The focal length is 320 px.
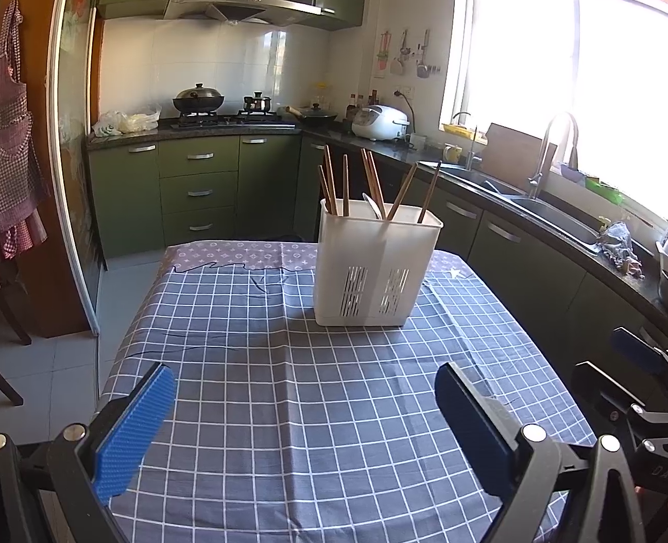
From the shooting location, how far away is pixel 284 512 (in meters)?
0.203

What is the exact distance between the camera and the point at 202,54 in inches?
65.40

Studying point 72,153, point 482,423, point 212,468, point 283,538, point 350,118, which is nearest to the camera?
point 482,423

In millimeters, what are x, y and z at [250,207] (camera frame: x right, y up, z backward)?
(-523, 403, -1920)

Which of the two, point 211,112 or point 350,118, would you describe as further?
point 350,118

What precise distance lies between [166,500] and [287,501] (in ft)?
0.342

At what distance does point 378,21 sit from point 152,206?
1.963 meters

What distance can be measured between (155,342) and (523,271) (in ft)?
3.180

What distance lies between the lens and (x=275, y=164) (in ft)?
6.081

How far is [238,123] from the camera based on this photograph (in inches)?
66.53

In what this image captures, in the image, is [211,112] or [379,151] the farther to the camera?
[211,112]

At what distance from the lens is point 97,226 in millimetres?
1465

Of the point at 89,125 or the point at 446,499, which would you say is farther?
the point at 89,125

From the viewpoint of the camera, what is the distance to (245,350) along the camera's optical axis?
361 mm

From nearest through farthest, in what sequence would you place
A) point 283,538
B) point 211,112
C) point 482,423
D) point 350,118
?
point 482,423 < point 283,538 < point 211,112 < point 350,118

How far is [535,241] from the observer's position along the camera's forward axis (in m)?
0.809

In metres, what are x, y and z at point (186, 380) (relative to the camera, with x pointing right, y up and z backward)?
(-0.159, -0.119, -0.304)

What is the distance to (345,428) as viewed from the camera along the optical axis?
0.951 ft

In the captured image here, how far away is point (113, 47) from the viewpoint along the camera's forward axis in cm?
127.9

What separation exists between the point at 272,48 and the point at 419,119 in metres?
1.209

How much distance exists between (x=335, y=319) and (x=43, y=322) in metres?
1.473

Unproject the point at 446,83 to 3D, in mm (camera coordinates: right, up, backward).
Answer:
(671, 1071, -1510)

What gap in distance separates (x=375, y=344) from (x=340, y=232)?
6.17 inches
